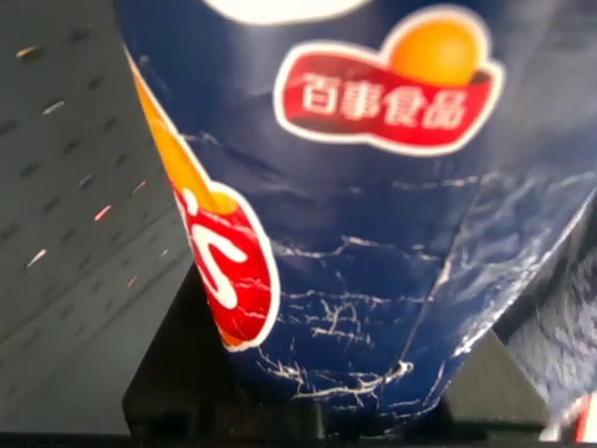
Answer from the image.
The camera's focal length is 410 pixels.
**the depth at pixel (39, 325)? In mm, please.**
approximately 243 millimetres

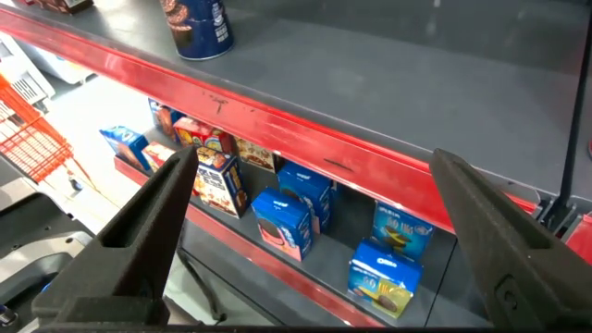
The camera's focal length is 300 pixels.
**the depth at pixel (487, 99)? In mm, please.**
approximately 240 millimetres

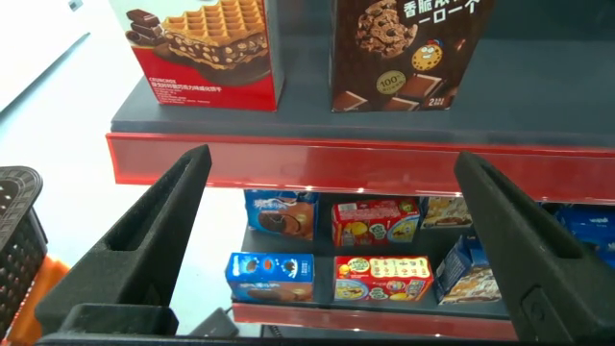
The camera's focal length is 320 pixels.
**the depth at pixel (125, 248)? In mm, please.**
approximately 82 millimetres

